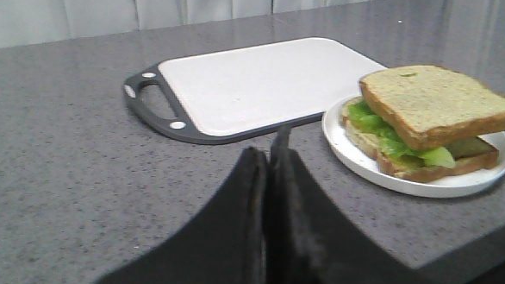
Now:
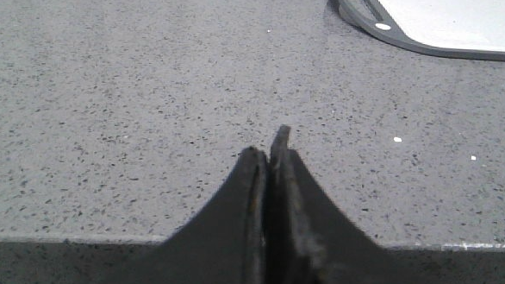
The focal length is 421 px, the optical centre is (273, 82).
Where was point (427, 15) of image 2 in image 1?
[216, 98]
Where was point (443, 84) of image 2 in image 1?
hidden
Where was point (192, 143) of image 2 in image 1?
out of view
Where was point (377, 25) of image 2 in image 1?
[171, 125]
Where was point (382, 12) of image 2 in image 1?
[176, 105]
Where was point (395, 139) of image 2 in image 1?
hidden
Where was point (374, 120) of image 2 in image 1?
hidden
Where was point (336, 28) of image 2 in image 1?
[136, 138]
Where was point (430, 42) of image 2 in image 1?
[218, 131]
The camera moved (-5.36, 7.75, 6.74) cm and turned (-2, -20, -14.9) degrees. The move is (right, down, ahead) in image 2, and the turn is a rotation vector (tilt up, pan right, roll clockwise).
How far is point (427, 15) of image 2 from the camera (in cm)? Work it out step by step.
Match in image 1: (216, 98)
Lens distortion: small
With the camera's turn undone = (216, 98) rotated by (2, 20, 14.9) degrees = (363, 87)
Parallax in y = 87 - 15 = 72 px
Pixels from centre = 87 - 82 = 5 px
Depth = (focal length · move down - pixels from centre · move ahead) / parallax = (421 · 7.75 - 5 · 6.74) / 72 = (3262.75 - 33.7) / 72 = 3229.05 / 72 = 44.8 cm
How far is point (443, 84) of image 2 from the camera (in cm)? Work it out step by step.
Match in image 1: hidden, so can't triangulate
Depth ≈ 33.1 cm
